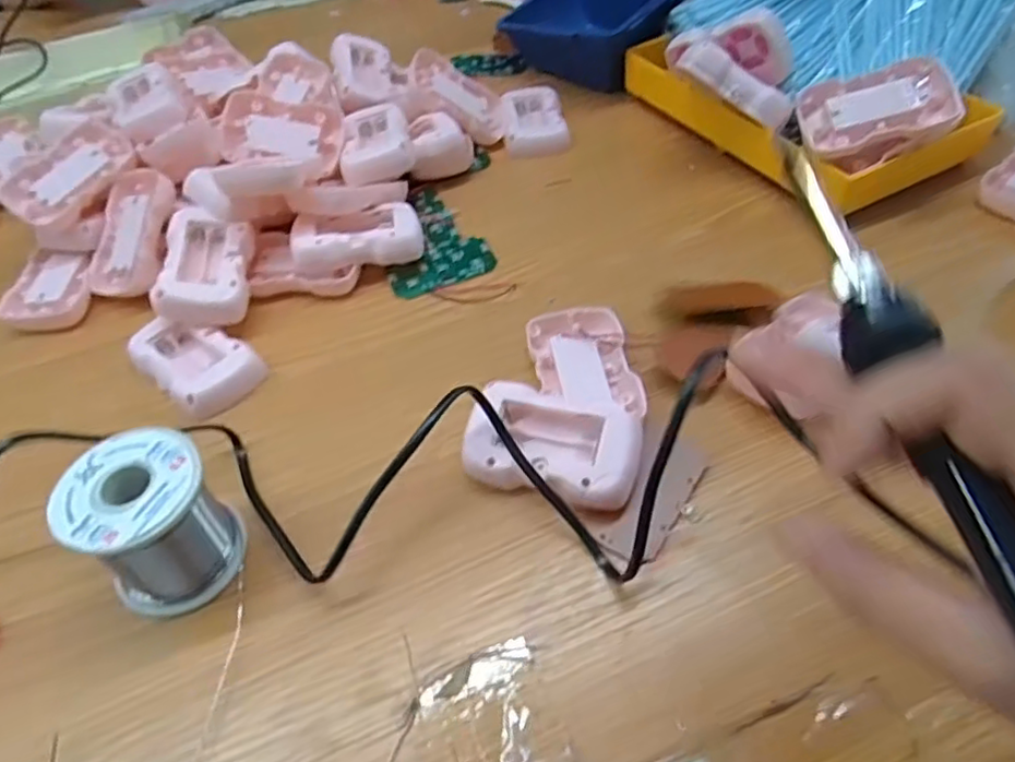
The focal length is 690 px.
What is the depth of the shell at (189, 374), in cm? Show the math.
Edge pixels: (152, 319), (243, 400)
Physical size ~ 7.3 cm
Size in the image = sqrt((243 - 152)**2 + (400 - 319)**2) = 122 px
Depth = focal length * physical size / size in the image = 690 * 7.3 / 122 = 41.3 cm
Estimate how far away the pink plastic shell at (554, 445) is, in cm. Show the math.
Edge pixels: (464, 429), (640, 465)
Physical size ~ 9.0 cm
Size in the image = sqrt((640 - 464)**2 + (465 - 429)**2) = 180 px
Depth = focal length * physical size / size in the image = 690 * 9.0 / 180 = 34.5 cm
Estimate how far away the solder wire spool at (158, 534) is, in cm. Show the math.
Edge pixels: (96, 443), (196, 610)
Physical size ~ 9.0 cm
Size in the image = sqrt((196 - 96)**2 + (610 - 443)**2) = 195 px
Depth = focal length * physical size / size in the image = 690 * 9.0 / 195 = 31.8 cm
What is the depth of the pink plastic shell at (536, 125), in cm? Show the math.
Edge pixels: (536, 86), (536, 156)
Physical size ~ 5.8 cm
Size in the image = 156 - 86 = 70 px
Depth = focal length * physical size / size in the image = 690 * 5.8 / 70 = 57.2 cm
